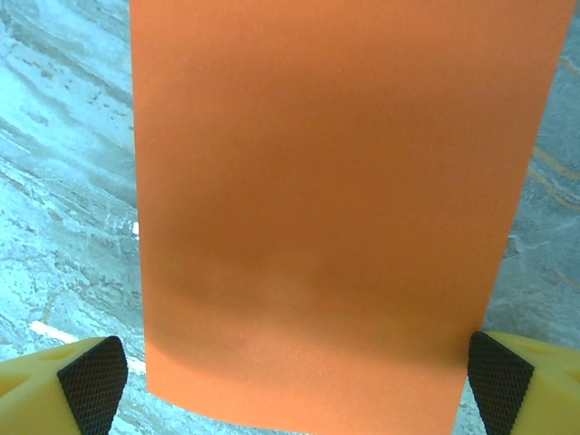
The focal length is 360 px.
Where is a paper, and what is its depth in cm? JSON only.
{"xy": [326, 208], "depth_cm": 8.9}
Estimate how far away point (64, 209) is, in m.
0.104
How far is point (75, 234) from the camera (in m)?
0.105
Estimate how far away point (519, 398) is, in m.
0.074
